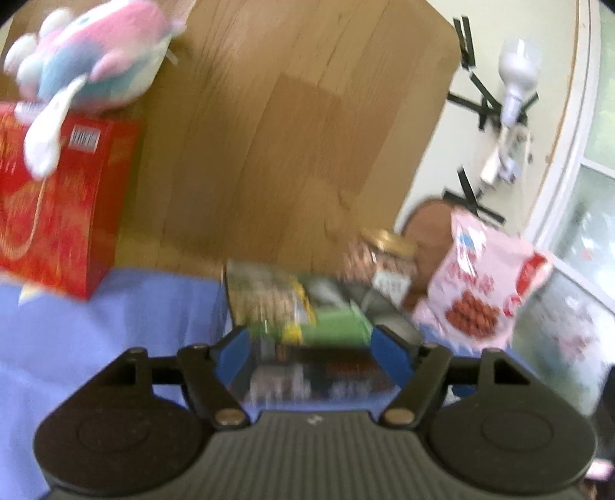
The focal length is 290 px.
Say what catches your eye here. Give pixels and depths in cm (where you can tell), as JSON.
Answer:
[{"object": "blue cloth", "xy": [96, 327], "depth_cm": 21.7}, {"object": "plush toy", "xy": [92, 58]}, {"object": "nut jar", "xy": [388, 258], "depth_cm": 39.2}, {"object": "red box", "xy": [58, 208]}, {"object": "pink bag", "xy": [481, 292], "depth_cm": 45.0}]

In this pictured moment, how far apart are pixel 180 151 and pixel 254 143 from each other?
3.93 inches

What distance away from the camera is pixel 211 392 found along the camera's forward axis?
6.8 cm

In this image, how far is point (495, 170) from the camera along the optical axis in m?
0.44

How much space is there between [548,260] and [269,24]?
0.61 m

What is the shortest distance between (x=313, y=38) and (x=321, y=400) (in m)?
0.43

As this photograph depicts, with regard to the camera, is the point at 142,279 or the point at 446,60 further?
the point at 446,60

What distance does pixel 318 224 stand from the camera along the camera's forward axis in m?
0.44

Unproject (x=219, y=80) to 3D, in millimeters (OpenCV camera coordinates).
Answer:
(-120, -231, 292)

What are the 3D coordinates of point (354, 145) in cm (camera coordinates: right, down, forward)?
(5.8, -17.0, 38.4)

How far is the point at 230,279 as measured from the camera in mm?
263

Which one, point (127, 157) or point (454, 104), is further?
point (454, 104)

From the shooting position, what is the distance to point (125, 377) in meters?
0.07

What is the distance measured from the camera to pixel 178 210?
360 millimetres

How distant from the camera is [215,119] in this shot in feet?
1.04

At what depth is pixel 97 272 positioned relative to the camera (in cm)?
26.3

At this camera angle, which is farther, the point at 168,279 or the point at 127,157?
the point at 168,279

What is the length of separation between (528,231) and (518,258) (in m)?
0.24
